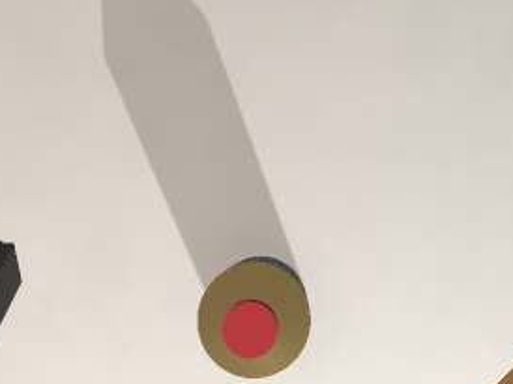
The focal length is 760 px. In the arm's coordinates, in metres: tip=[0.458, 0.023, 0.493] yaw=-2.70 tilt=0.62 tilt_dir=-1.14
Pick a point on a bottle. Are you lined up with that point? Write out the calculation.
Bottle: at (255, 317)
Going straight down, the gripper lands at: (292, 236)
Offset right in the picture ~ -0.020 m
Offset up in the picture ~ -0.042 m
Picture right, in the arm's axes = (cos(yaw), sin(yaw)) = (cos(-2.70), sin(-2.70)) = (-0.904, -0.427)
Picture up, in the arm's axes = (-sin(yaw), cos(yaw)) = (0.427, -0.904)
Move = offset right * picture right + offset up * picture up = -0.020 * (-0.904, -0.427) + (-0.042) * (0.427, -0.904) = (0.000, 0.047) m
Target = tip + move = (0.458, 0.023) + (0.000, 0.047) = (0.458, 0.070) m
Length of the move = sqrt(0.000**2 + 0.047**2) = 0.047 m
Lined up (within 0.02 m)? 0.047 >= 0.02, so no
